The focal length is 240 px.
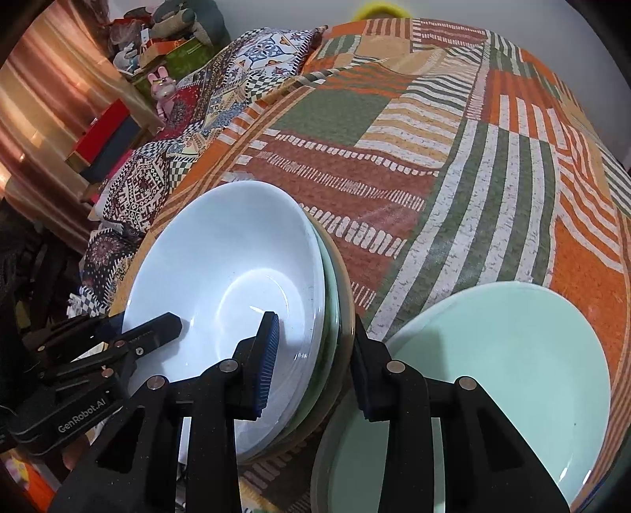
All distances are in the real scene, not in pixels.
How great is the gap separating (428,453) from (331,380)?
5.1 centimetres

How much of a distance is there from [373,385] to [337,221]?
12.3cm

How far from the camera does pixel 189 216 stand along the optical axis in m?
0.139

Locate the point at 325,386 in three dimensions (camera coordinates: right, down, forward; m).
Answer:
(0.007, 0.048, 0.086)

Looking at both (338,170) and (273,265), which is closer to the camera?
(273,265)

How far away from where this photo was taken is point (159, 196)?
1.596 ft

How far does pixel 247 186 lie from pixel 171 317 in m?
0.096

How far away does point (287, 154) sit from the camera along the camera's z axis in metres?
0.221

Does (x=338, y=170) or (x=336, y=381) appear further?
(x=338, y=170)

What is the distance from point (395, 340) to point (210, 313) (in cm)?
11.9

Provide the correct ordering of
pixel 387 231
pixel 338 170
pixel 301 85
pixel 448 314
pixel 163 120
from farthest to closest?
pixel 163 120 → pixel 301 85 → pixel 338 170 → pixel 387 231 → pixel 448 314

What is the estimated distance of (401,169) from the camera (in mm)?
175

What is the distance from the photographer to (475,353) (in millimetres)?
97

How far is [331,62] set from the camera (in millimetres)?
365

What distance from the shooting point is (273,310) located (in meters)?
0.138

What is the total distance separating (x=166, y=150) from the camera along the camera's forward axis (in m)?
0.459

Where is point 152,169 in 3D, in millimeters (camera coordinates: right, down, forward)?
(-385, -229, 477)

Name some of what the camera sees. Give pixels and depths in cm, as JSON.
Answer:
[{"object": "pink rabbit toy", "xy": [162, 85], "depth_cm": 54.6}, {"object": "striped bedspread", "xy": [434, 150], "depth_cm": 17.5}, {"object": "mint green plate", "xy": [501, 371], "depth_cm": 9.0}]
